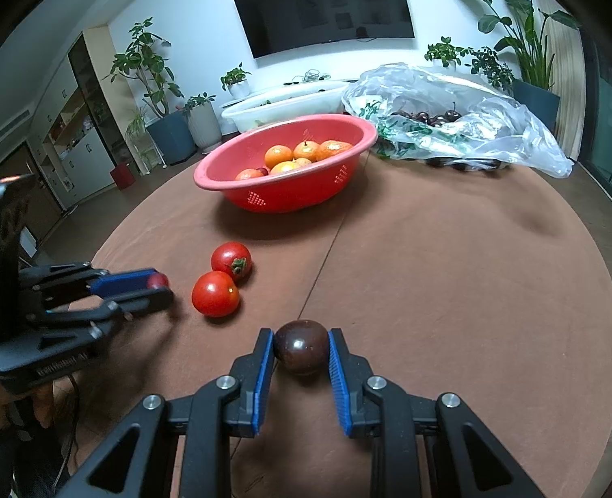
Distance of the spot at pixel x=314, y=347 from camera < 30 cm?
yes
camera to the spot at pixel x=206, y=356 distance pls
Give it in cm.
around 14.7 cm
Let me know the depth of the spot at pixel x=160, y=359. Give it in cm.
around 15.1 cm
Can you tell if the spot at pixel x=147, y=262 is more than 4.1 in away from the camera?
yes
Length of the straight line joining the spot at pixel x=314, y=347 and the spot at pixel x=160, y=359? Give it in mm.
around 129 mm
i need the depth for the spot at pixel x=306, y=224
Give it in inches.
around 8.8 in
